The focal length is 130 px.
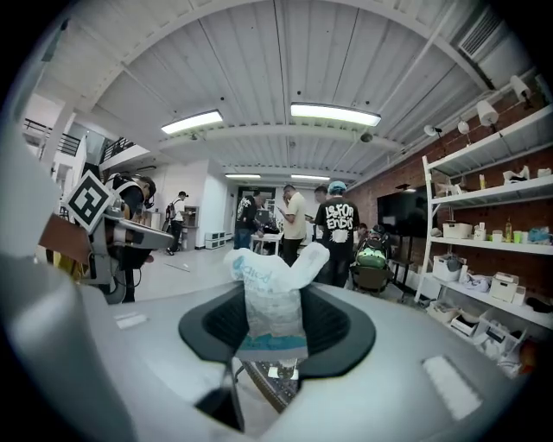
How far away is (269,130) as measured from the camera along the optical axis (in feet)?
7.144

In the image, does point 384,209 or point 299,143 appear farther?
point 299,143

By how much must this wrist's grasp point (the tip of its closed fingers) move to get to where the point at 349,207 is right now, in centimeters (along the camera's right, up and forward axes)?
(78.9, 15.9, 122.1)

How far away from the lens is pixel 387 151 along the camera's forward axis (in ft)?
7.788

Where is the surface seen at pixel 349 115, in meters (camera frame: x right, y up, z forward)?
(0.926, 1.333, 1.314)

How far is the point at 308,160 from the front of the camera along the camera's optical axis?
3613mm

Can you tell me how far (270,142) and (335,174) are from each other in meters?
2.490

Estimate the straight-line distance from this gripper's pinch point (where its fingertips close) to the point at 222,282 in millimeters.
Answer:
2306

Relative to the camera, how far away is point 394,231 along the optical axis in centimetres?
179.6

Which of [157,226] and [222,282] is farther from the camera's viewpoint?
[157,226]

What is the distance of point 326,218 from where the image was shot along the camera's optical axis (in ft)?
4.644

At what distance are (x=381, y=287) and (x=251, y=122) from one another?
3280 millimetres

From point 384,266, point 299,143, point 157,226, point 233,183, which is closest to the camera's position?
point 384,266

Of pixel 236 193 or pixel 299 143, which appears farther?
pixel 236 193

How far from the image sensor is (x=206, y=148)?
308.5 cm

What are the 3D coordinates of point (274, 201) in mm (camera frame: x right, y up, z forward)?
(-175, 664, 5457)

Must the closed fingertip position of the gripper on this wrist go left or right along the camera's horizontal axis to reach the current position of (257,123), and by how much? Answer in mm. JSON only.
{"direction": "left", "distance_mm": 393}

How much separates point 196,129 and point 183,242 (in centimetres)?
295.2

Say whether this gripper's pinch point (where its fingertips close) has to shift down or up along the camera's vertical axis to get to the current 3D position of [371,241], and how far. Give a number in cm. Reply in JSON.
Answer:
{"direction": "down", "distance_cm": 23.4}

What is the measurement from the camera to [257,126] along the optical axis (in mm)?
2201

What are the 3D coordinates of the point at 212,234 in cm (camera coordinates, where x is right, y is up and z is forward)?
(-211.1, -55.5, 391.9)

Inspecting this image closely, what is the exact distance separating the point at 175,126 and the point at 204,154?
1.967m

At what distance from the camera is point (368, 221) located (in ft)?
10.931

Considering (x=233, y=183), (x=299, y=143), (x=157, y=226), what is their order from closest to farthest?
(x=299, y=143) < (x=157, y=226) < (x=233, y=183)

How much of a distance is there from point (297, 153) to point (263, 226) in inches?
85.72

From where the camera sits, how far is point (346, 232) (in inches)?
51.70

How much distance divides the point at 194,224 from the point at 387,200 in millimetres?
4843
